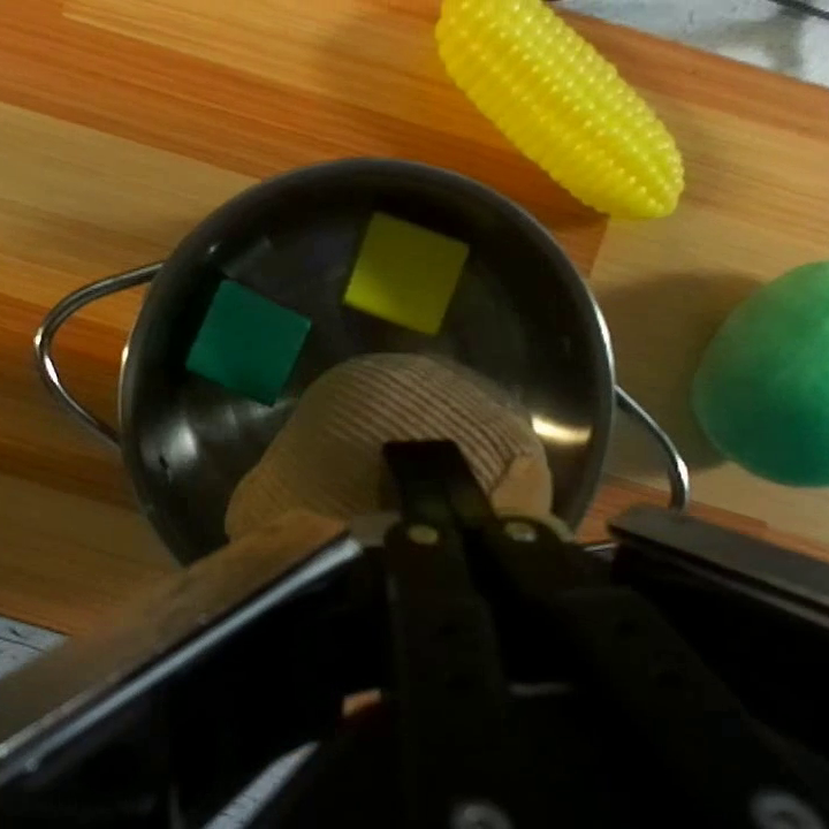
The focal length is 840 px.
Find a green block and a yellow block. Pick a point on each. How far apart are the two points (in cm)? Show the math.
Green block: pixel (249, 342), depth ≈ 22.9 cm
Yellow block: pixel (405, 274), depth ≈ 23.3 cm
Offset in the image plane ≈ 4.7 cm
Depth offset = 23.3 − 22.9 = 0.4 cm
Distance = √(offset in the image plane² + depth offset²) = √(4.7² + 0.4²) = 4.7 cm
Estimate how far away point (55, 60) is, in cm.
28.0
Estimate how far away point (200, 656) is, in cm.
9.9
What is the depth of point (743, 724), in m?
0.078
